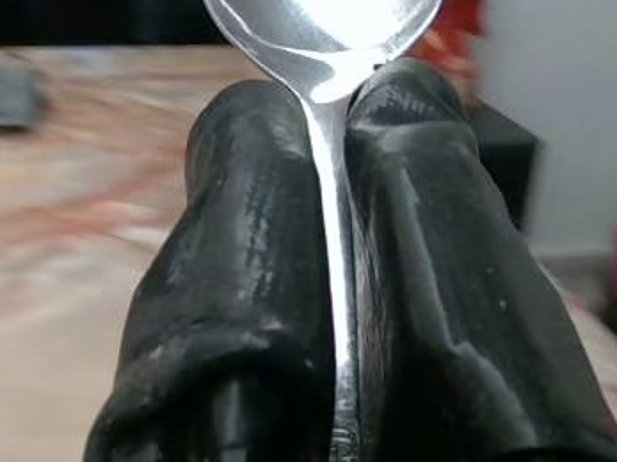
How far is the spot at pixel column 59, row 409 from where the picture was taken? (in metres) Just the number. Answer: 0.321
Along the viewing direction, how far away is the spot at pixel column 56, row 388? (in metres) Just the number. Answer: 0.334
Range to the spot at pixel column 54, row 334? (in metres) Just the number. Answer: 0.369
